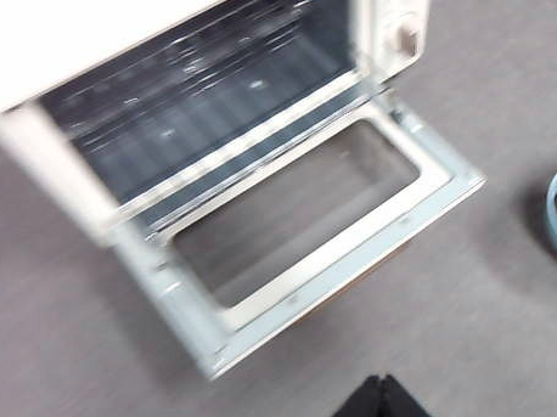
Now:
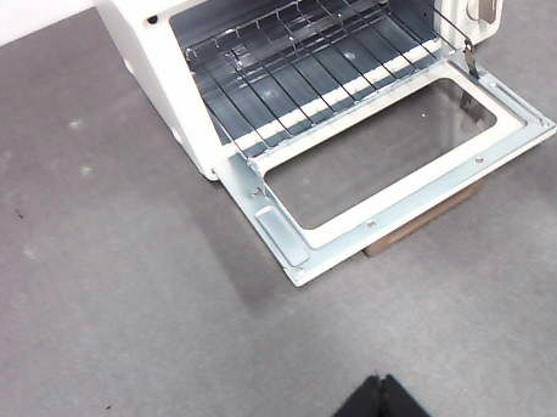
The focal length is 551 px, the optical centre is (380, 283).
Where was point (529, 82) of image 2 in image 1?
[455, 112]
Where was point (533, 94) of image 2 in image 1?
[459, 127]
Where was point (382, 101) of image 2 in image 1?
[295, 150]
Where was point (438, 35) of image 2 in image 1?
[355, 67]
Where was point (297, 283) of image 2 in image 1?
[215, 375]
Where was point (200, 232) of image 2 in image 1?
[102, 302]
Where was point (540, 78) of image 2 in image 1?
[467, 108]
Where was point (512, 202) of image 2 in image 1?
[441, 255]
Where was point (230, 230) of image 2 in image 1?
[137, 298]
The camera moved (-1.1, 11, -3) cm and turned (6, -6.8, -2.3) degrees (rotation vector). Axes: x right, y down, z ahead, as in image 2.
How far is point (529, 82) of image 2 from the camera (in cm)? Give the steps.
Match in image 1: (455, 112)
Lens distortion: small
With the camera's turn undone = (455, 112) rotated by (-6, 6.8, 2.3) degrees = (526, 175)
Shift in y = 175 − 82 = 93 px
Pixels from centre = 175 − 283 = -108 px
Depth = (focal length × move down − pixels from centre × move ahead) ÷ shift = (551 × 11 − (-108) × (-3)) ÷ 93 = (6061 − 324) ÷ 93 = 5737 ÷ 93 = 61.7 cm
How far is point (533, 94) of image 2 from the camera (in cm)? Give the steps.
Match in image 1: (459, 127)
Lens distortion: small
With the camera's turn undone = (459, 127) rotated by (-6, 6.8, 2.3) degrees = (530, 189)
Shift in y = 189 − 94 = 95 px
Pixels from centre = 189 − 283 = -94 px
Depth = (focal length × move down − pixels from centre × move ahead) ÷ shift = (551 × 11 − (-94) × (-3)) ÷ 95 = (6061 − 282) ÷ 95 = 5779 ÷ 95 = 60.8 cm
